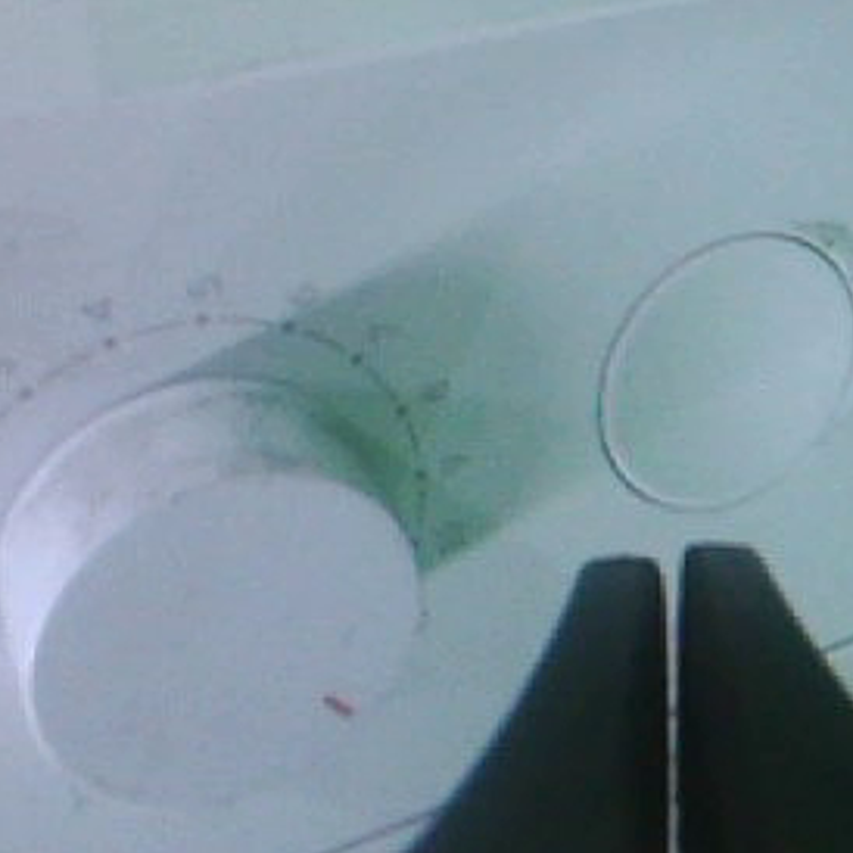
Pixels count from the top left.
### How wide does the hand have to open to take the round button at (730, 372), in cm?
About 3.3 cm.

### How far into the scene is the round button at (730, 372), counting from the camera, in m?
About 0.171 m.

